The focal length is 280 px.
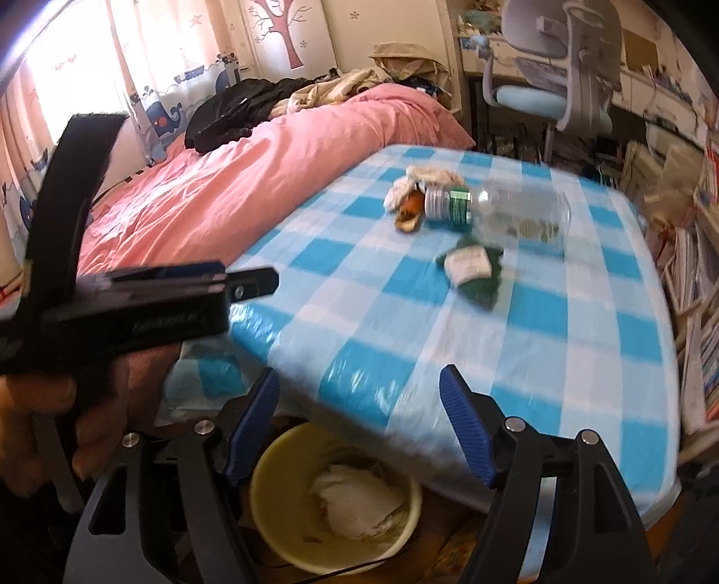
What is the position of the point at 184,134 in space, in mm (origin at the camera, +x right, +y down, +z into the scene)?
(-881, -843, 996)

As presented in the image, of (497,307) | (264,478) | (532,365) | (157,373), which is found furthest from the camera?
(264,478)

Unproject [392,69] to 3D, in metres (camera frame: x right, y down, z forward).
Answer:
(0.144, -1.031, 0.896)

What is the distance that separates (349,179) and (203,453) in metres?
0.437

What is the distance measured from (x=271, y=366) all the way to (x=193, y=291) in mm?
139

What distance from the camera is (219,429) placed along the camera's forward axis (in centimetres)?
7.5

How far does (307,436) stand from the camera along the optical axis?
35.5cm

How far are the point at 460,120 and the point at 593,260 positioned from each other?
115.1 centimetres

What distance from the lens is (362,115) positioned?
569 millimetres

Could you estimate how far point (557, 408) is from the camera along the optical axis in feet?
0.458

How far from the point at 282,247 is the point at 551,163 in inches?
37.99

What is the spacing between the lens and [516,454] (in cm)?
6.1

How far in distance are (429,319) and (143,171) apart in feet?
4.968

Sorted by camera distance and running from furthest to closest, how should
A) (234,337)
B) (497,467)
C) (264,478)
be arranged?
1. (264,478)
2. (234,337)
3. (497,467)

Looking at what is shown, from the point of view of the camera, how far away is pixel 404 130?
22.64 inches

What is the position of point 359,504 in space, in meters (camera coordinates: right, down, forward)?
(0.000, 0.381, 0.420)

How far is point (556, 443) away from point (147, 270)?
0.787 ft

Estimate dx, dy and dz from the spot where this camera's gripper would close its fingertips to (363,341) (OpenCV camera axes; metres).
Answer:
(0.002, -0.007, 0.081)

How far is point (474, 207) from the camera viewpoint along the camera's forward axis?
25.7cm

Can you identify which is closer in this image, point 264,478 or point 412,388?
point 412,388

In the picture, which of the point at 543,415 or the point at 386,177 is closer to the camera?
the point at 543,415

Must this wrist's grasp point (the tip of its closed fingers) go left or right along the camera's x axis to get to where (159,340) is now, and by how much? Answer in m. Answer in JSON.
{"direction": "left", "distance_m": 0.075}

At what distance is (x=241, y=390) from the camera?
1.058ft

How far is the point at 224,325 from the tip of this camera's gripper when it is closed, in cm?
6.8

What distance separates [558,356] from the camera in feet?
0.544

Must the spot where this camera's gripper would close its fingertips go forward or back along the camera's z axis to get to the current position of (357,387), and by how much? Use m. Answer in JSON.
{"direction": "forward", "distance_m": 0.054}

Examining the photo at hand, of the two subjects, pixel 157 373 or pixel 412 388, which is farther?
pixel 157 373
